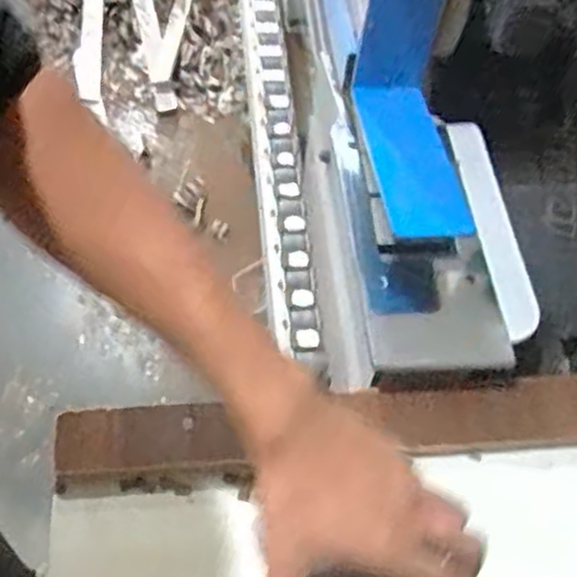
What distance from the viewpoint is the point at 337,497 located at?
1.348 ft

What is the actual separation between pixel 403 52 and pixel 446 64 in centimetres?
17.2

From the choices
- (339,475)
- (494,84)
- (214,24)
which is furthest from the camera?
(214,24)

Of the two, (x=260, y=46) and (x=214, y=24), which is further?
(x=214, y=24)

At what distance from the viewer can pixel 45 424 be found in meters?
1.49

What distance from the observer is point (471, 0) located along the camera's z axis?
91.4 centimetres

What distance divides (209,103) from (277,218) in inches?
60.41

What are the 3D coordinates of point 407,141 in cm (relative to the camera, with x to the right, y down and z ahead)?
(12.8, -15.9, 82.9)

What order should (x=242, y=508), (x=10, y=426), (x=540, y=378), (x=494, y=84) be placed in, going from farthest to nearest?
(x=10, y=426)
(x=494, y=84)
(x=540, y=378)
(x=242, y=508)

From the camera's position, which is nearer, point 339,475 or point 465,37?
point 339,475

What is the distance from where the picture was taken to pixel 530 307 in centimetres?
73.9

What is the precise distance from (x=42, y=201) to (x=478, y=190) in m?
0.55

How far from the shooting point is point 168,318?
0.42 meters

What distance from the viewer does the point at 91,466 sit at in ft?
2.12

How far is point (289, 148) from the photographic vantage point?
33.20 inches

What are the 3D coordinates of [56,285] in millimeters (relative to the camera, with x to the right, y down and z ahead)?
(-589, -7, 1748)

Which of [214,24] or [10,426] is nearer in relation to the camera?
[10,426]

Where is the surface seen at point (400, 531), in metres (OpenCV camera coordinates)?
(0.066, 0.146, 0.421)

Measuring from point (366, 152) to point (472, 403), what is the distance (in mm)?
292

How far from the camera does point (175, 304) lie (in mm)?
415

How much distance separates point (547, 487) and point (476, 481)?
0.07m

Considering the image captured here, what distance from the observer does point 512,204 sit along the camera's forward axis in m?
0.86

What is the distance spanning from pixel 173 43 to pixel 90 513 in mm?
1953
